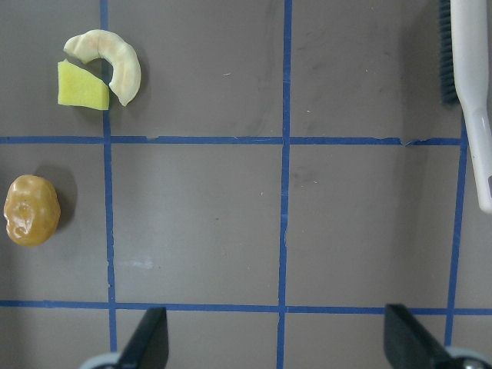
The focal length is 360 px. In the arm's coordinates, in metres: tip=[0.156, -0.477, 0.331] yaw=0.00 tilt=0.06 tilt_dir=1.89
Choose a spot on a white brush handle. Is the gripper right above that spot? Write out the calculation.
White brush handle: pixel (469, 13)
Where the gripper would land: (263, 216)
Offset right in the picture ≈ 0.237 m
Offset up in the picture ≈ 0.236 m
Picture right, in the arm's axes = (cos(yaw), sin(yaw)) = (cos(0.00), sin(0.00)) = (1.000, 0.000)
Picture up, in the arm's axes = (-sin(yaw), cos(yaw)) = (0.000, 1.000)
Move = offset right × picture right + offset up × picture up = 0.237 × (1.000, 0.000) + 0.236 × (0.000, 1.000) = (0.237, 0.236) m
Target = tip + move = (0.156, -0.477) + (0.237, 0.236) = (0.393, -0.241) m
Length of the move = √(0.237² + 0.236²) = 0.334 m
Lined up (within 0.02 m)? 0.334 ≥ 0.02, so no
